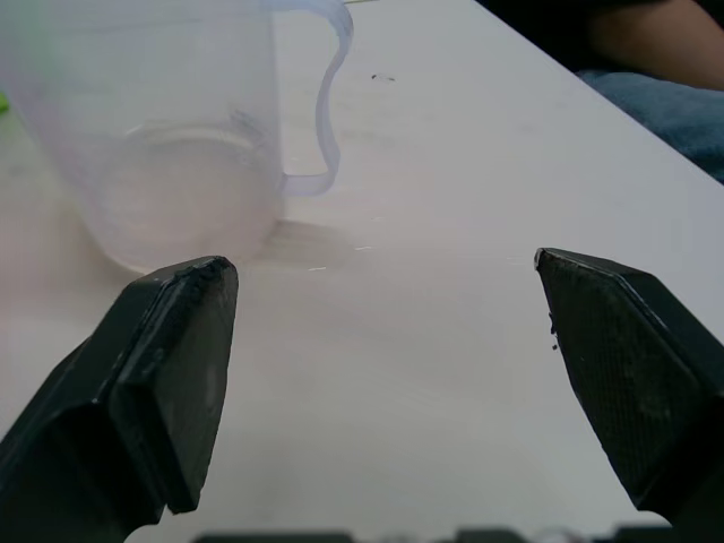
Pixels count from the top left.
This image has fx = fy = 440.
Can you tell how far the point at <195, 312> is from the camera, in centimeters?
7.1
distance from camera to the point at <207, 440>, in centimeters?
7.3
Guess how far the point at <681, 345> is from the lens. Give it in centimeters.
6.0
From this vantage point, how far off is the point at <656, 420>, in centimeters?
6.3
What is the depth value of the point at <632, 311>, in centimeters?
6.7
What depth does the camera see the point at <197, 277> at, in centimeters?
7.9
